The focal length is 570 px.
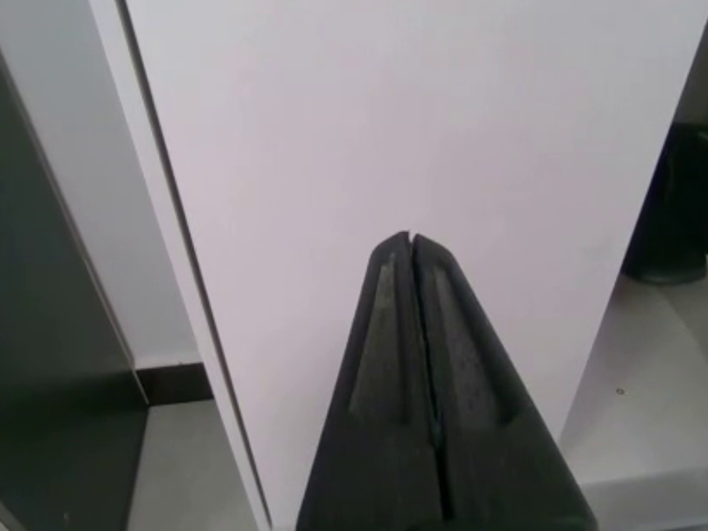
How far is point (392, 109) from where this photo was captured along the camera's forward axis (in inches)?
10.65

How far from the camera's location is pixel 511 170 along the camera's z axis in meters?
0.299

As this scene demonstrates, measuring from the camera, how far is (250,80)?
254mm

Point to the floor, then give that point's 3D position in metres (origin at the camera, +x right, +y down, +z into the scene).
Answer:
(187, 476), at (-0.215, 0.274, 0.724)

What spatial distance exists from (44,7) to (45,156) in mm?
148

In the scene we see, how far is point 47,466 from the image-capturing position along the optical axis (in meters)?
0.517

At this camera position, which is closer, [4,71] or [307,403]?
[307,403]

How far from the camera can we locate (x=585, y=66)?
267 millimetres

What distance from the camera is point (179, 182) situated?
0.283m

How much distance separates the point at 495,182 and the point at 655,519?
20.69 inches

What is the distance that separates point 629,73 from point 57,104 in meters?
0.500

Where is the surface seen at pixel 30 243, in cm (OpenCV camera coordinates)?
(-30.4, -2.1, 53.2)

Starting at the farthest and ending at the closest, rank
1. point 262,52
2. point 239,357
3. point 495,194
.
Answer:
point 239,357 → point 495,194 → point 262,52

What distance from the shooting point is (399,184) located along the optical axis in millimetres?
297

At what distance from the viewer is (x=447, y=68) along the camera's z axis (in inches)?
10.26

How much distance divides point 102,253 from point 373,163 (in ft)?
1.549

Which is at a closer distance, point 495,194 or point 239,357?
point 495,194

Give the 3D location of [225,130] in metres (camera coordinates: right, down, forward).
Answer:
(-0.060, -0.064, 0.269)
